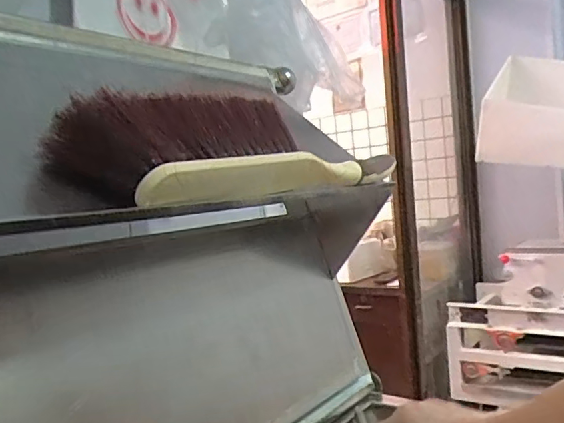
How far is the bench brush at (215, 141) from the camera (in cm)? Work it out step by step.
Edge pixels: (38, 146), (395, 162)
True size across the view: about 28.0 cm
Size in the image = sqrt((395 - 38)^2 + (162 - 146)^2) = 357 px
Focal length: about 530 px
Depth = focal length * true size / size in the image = 530 * 28.0 / 357 = 41.6 cm
